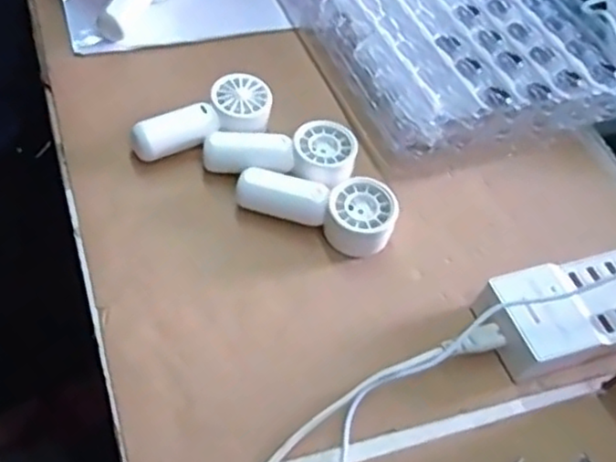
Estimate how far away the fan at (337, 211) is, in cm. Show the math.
Endpoints: (235, 200), (399, 215)
True size ≈ 11.7 cm
Apparent size = √((399 - 235)² + (215 - 200)²) = 165 px
Focal length ≈ 680 px
Distance from the camera = focal length × true size / apparent size = 680 × 11.7 / 165 = 48.2 cm
